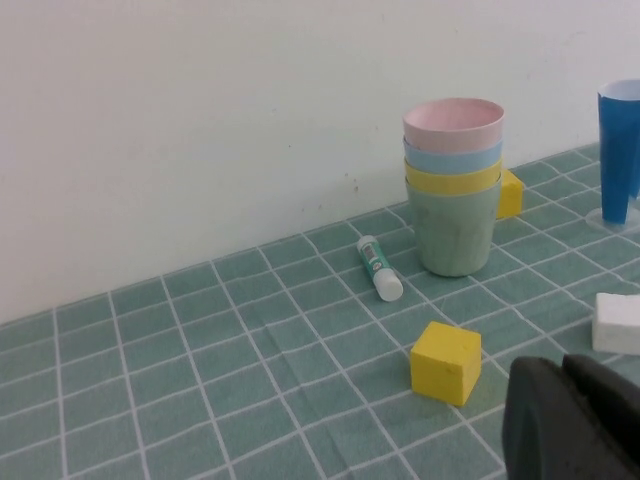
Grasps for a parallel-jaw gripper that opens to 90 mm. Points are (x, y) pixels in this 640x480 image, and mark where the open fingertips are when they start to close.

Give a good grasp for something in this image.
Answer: [[407, 362], [490, 387]]

